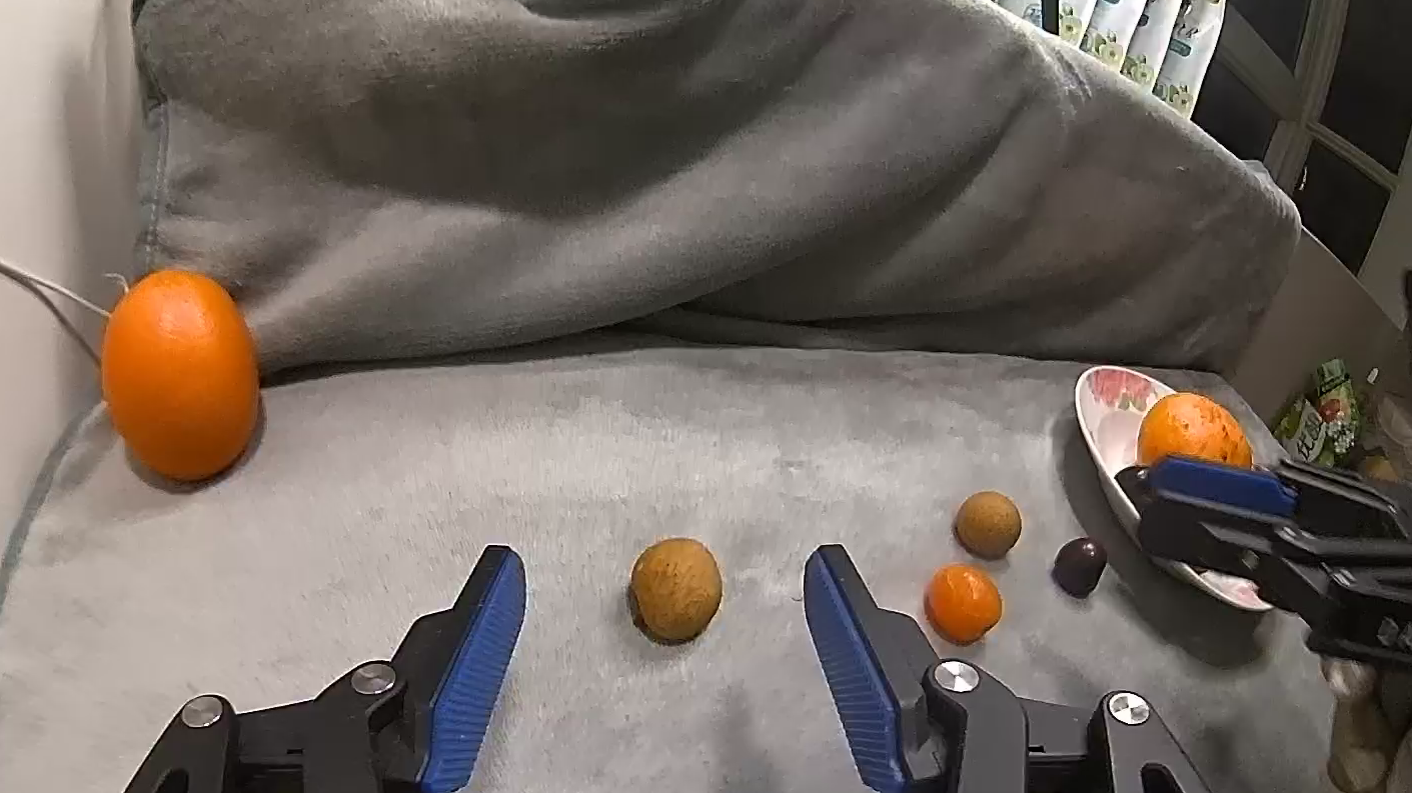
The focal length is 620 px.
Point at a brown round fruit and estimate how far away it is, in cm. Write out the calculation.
Location: (675, 591)
Edge pixels: (626, 591), (723, 591)
Size in pixels = 723 - 626 = 97 px
Physical size ≈ 2.8 cm
Distance from the camera = focal length × physical size / size in pixels = 620 × 2.8 / 97 = 17.9 cm
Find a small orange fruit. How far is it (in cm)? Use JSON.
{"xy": [964, 601], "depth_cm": 18.2}
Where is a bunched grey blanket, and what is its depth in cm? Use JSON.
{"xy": [729, 136], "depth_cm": 24.3}
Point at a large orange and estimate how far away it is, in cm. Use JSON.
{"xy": [180, 376], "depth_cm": 15.5}
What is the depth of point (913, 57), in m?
0.228
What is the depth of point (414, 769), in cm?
6.2
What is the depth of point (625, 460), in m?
0.228
